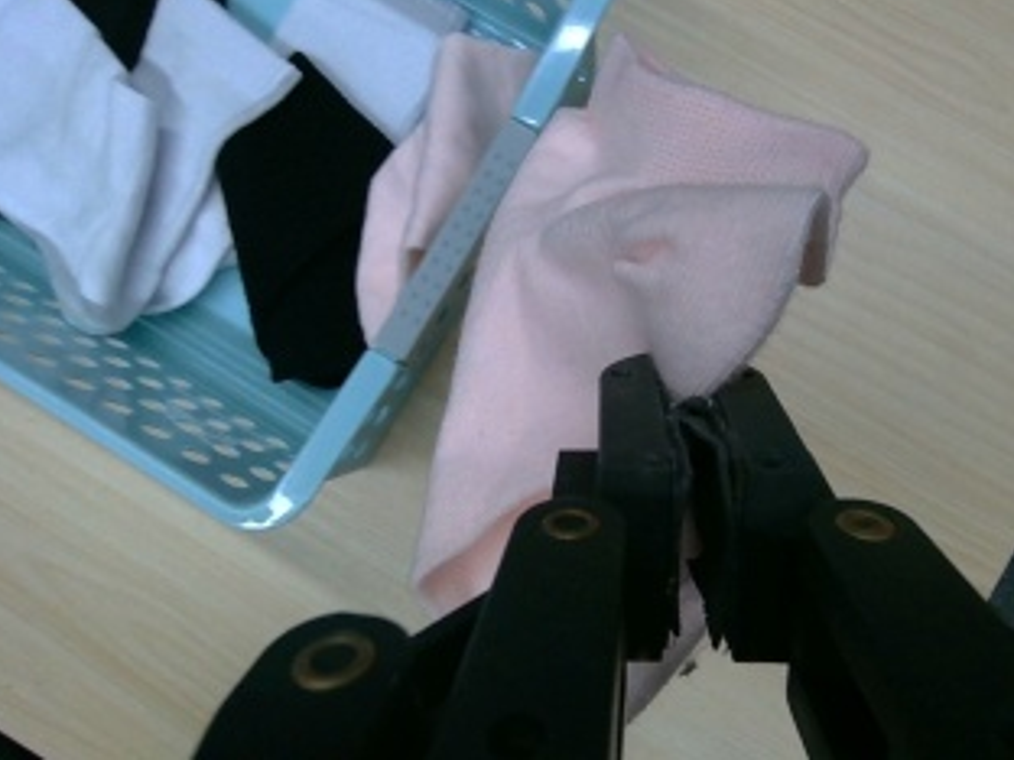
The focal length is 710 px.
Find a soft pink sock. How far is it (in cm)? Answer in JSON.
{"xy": [482, 69], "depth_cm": 24.0}
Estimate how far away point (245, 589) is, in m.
0.288
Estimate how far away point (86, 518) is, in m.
0.293
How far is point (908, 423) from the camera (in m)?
0.281
